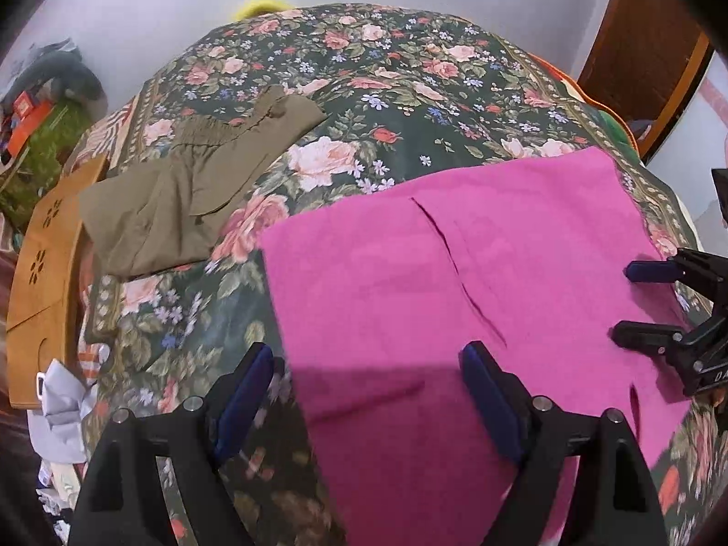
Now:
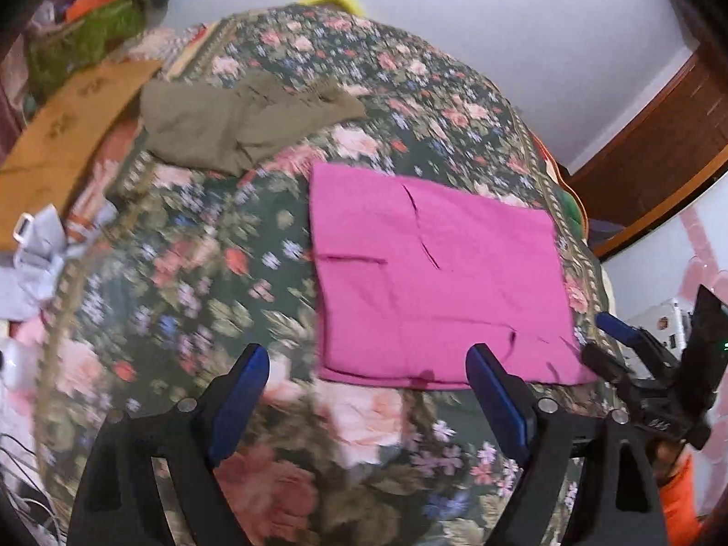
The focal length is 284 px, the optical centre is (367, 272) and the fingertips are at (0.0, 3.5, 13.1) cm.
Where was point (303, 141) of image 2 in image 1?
[253, 191]
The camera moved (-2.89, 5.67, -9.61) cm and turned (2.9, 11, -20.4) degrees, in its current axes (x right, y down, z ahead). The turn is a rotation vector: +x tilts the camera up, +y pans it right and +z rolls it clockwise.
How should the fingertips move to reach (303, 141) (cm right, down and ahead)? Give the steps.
Same point in image 1: (253, 191)
Lens distortion: small
Corrected for the turn = (253, 191) rotated by (-2.9, -11, 20.4) degrees = (225, 153)
Disparity in x = 225 − 303 = -78 px
Pixels from centre = 225 − 367 = -142 px
Depth = (focal length × move right − pixels from centre × move ahead) / disparity = (284 × (-2.89) − (-142) × (-9.61)) / (-78) = (-820.76 − 1364.62) / (-78) = -2185.38 / (-78) = 28.0 cm
Right of the camera ≈ -6.9 cm
Down from the camera ≈ -14.4 cm
Offset = (right, down, depth) − fingertips = (-6.9, -14.4, 28.0) − (0.0, 3.5, 13.1) = (-6.9, -17.9, 14.9) cm
Between the fingers? no
